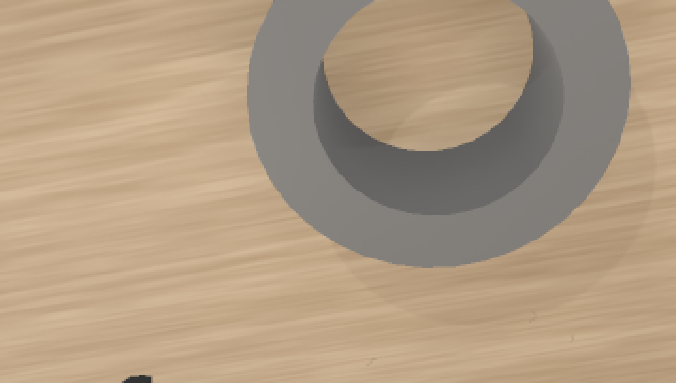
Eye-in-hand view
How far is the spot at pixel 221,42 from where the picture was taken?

Close to 26.9cm.

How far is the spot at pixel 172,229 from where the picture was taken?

Close to 30.7cm.

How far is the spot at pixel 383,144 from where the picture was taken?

Close to 28.3cm.

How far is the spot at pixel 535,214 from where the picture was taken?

Close to 24.2cm.

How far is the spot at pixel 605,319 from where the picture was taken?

Close to 32.0cm.

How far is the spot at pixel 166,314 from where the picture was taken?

Close to 32.7cm.

